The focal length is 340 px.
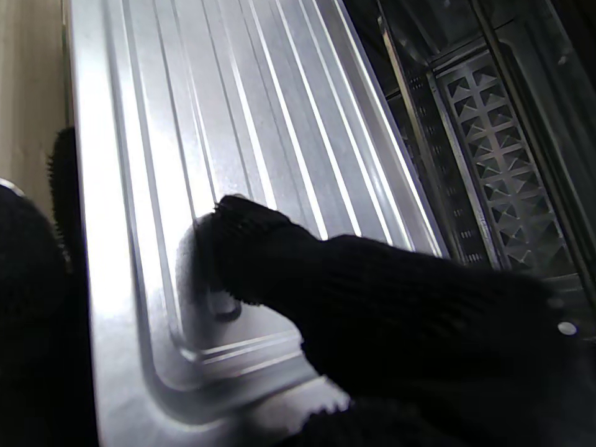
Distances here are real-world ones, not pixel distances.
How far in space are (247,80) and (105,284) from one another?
11.9 cm

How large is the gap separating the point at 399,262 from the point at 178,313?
0.218ft

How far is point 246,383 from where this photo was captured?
10.6 centimetres

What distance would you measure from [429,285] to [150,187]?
0.277ft

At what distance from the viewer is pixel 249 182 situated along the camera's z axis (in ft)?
0.46

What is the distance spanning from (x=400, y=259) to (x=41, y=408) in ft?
0.27

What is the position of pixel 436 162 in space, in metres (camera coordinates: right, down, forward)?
(0.131, -0.058, 0.347)

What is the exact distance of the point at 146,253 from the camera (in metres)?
0.10

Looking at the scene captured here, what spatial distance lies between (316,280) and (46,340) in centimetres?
6.0

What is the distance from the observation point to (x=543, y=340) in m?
0.06

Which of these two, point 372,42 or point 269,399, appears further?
point 372,42

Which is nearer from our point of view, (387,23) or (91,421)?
(91,421)

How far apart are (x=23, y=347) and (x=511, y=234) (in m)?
0.34

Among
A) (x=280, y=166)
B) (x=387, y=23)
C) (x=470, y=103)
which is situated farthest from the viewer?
(x=470, y=103)

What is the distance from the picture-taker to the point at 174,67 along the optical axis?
0.433 ft

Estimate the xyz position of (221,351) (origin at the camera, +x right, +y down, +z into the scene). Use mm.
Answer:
(-25, 41, 106)

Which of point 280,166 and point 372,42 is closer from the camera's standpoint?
point 280,166

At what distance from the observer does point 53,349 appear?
68 mm

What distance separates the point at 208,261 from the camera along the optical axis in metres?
0.11

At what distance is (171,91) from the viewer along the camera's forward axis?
0.416 ft

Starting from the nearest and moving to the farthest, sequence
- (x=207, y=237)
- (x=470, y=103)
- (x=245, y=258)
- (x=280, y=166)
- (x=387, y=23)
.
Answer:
(x=245, y=258), (x=207, y=237), (x=280, y=166), (x=387, y=23), (x=470, y=103)

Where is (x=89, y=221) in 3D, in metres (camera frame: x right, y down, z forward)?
(-0.056, 0.000, 0.083)

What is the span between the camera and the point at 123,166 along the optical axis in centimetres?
9.8
